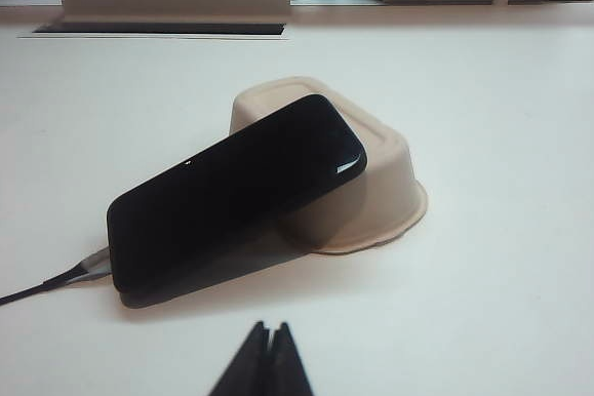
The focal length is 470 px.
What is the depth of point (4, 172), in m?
0.39
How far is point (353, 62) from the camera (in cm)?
55.8
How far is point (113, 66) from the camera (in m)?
0.57
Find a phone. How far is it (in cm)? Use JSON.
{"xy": [177, 223], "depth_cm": 27.6}
